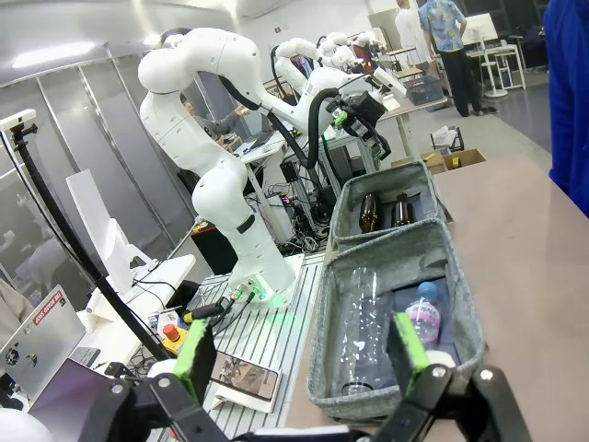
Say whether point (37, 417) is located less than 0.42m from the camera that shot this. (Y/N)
N
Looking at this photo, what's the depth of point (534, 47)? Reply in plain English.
The depth of point (534, 47) is 4.00m.
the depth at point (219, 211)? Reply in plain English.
The range from the camera to point (219, 211) is 0.79m.
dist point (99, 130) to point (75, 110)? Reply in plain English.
Straight-line distance, point (99, 130) to point (75, 110): 0.36m.
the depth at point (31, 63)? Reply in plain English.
Point (31, 63) has a depth from the camera of 2.02m.
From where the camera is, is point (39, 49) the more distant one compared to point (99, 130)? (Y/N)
N
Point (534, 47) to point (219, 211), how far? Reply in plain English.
Going straight from point (534, 47) to point (219, 211) covers 6.21m.
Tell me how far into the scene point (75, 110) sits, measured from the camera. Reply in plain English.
The distance from the camera to point (75, 110) is 2.56m.
